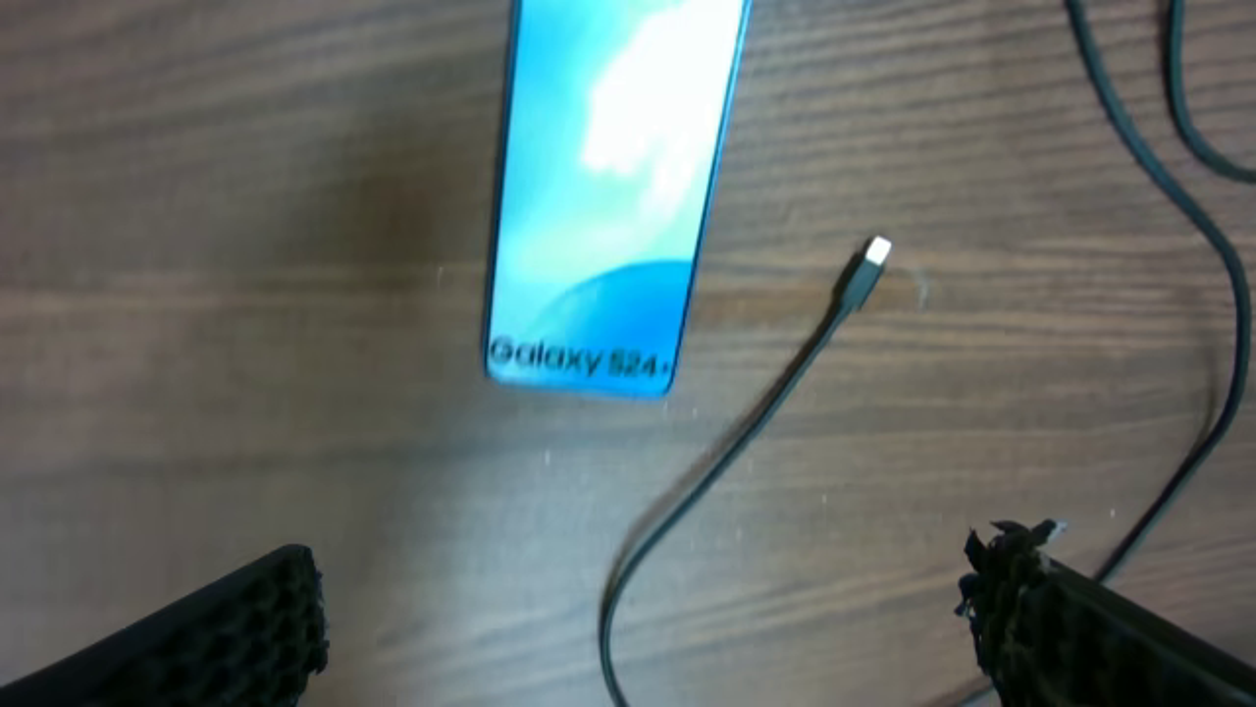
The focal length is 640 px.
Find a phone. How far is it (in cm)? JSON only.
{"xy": [621, 75], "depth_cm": 21.2}
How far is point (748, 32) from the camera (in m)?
0.220
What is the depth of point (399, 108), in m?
0.215
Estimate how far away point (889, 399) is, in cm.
28.1
